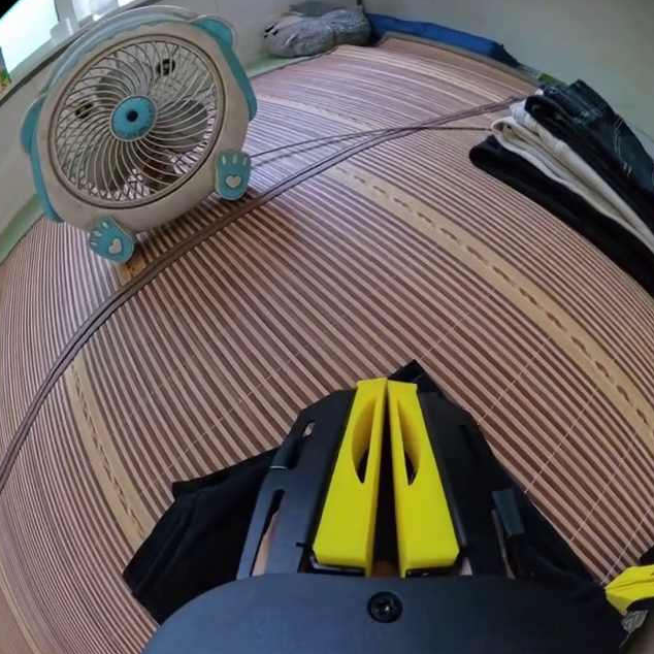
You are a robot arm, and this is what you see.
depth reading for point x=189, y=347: 34.2 centimeters
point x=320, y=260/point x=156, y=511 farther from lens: point x=320, y=260
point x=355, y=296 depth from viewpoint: 34.6 centimeters
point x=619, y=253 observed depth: 32.1 centimeters
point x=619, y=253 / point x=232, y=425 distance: 63.0 centimeters
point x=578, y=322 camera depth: 29.3 centimeters
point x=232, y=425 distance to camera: 28.8 centimeters
